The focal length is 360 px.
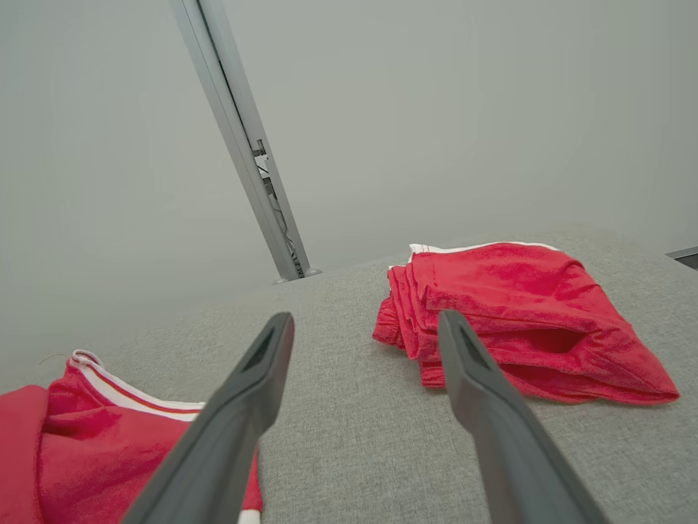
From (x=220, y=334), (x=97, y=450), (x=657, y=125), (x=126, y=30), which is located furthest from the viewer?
(x=657, y=125)

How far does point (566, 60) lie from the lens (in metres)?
0.609

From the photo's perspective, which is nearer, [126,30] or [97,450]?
[97,450]

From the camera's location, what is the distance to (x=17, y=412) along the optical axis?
0.212 meters

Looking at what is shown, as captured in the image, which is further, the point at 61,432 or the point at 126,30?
the point at 126,30

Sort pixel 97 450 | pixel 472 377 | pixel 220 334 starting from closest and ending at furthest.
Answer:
pixel 472 377
pixel 97 450
pixel 220 334

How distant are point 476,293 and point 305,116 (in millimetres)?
508

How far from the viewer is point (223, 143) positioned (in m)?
0.630

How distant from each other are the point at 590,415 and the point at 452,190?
56.1 cm

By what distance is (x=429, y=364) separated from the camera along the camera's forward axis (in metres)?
0.212

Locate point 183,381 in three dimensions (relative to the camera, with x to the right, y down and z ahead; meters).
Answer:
(-0.136, 0.098, 0.289)

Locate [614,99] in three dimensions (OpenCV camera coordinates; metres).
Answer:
(0.476, -0.293, 0.638)

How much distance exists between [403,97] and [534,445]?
25.41 inches

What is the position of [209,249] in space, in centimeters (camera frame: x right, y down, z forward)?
(-27.0, -2.3, 70.3)

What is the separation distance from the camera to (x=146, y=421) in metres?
0.208

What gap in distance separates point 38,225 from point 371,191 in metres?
0.609

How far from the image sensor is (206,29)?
0.569 m

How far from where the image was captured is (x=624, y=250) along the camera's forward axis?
0.343 metres

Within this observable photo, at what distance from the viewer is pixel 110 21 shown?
546mm

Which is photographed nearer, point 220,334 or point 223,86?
point 220,334

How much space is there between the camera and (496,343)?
0.654ft

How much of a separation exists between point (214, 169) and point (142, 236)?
191mm

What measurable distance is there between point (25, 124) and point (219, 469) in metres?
0.773
